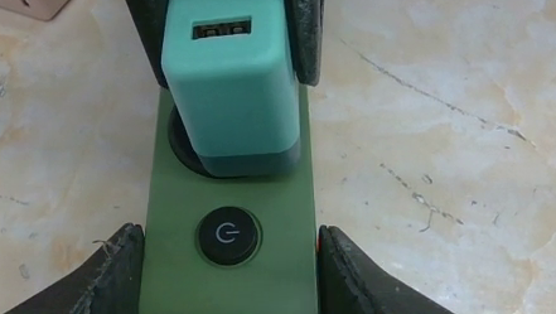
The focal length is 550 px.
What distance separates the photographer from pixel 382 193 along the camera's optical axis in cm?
18.3

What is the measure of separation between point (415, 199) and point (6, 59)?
178 millimetres

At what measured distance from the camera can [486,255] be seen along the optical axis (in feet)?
0.56

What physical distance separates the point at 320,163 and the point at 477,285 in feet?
0.20

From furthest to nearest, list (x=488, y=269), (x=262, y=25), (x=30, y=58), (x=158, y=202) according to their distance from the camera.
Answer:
(x=30, y=58) > (x=488, y=269) > (x=158, y=202) > (x=262, y=25)

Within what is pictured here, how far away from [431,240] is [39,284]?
0.13 meters

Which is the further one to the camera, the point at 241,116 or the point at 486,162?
the point at 486,162

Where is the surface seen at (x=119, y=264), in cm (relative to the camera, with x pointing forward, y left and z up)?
(11.3, 3.4, -2.3)

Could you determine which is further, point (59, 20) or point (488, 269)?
point (59, 20)

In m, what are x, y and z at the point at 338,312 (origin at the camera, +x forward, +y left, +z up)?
(0.111, -0.012, -0.032)

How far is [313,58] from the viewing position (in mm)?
126

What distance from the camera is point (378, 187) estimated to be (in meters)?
0.18

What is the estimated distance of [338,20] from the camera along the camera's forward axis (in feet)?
0.74

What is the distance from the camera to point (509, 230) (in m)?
0.17

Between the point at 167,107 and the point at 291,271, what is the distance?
6.1cm

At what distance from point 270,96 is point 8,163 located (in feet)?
0.43

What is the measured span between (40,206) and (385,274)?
5.17 inches

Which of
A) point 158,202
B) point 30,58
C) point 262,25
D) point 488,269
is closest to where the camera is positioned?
point 262,25

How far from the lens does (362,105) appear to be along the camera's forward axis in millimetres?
203

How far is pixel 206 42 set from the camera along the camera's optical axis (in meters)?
0.11

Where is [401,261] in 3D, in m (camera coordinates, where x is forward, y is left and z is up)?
(0.170, -0.037, -0.032)

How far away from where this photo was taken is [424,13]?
0.23 m

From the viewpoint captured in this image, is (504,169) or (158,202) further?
(504,169)
